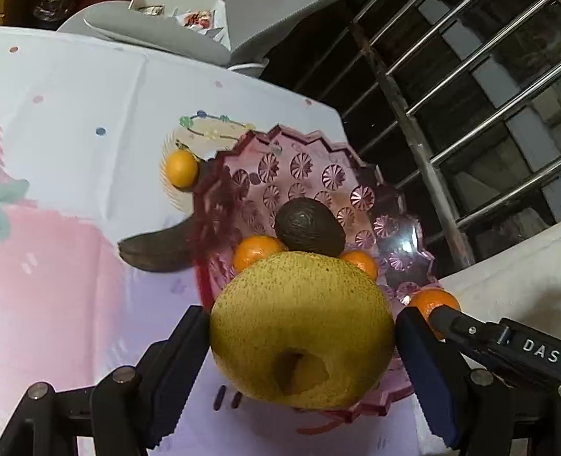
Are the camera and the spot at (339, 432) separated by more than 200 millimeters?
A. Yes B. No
A. Yes
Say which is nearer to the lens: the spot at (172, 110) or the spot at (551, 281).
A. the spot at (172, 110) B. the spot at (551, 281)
B. the spot at (551, 281)
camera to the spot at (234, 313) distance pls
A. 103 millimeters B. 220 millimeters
A. 103 millimeters
